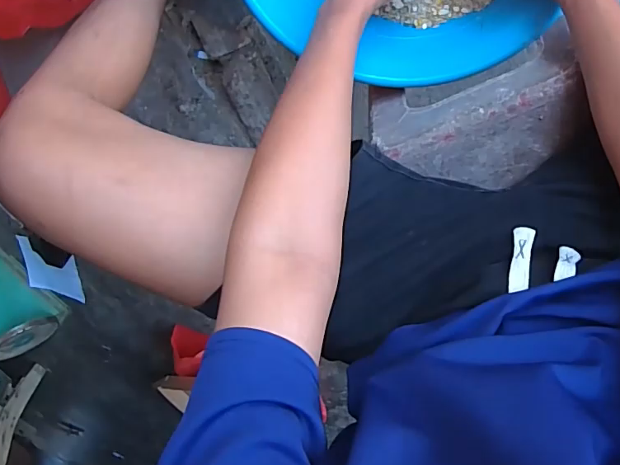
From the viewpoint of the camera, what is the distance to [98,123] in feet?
1.311

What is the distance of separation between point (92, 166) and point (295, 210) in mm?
176

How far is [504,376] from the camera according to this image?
0.263 metres

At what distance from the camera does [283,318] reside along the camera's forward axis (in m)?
0.304

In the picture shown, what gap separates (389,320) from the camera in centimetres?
38.8

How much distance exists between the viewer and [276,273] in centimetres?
32.0

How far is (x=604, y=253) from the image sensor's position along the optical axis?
33.3 centimetres

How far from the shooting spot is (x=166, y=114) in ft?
3.312

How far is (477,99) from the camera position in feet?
1.485

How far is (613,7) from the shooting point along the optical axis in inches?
12.79

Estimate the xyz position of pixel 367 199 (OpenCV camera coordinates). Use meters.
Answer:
(0.048, -0.027, 0.419)

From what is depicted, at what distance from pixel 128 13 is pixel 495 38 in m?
0.411

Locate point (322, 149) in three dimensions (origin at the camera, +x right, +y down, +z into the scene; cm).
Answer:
(0.8, -6.0, 36.9)

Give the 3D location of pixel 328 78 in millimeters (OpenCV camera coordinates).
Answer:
(12, -121, 392)
